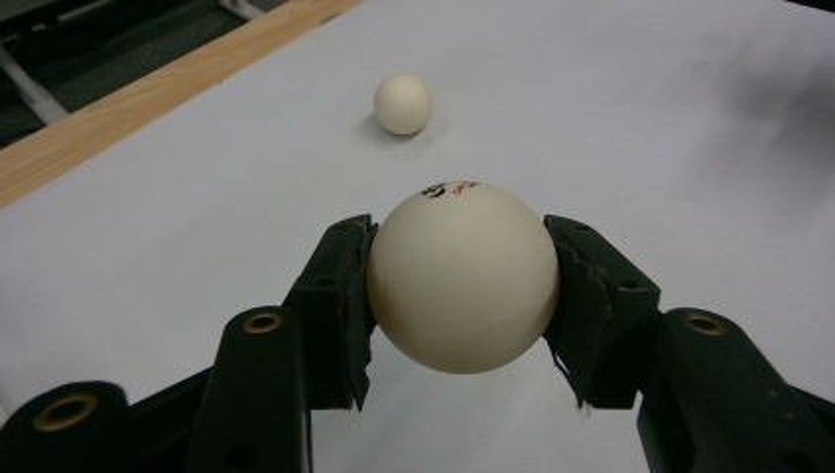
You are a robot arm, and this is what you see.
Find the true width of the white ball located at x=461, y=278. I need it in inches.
about 1.3 inches

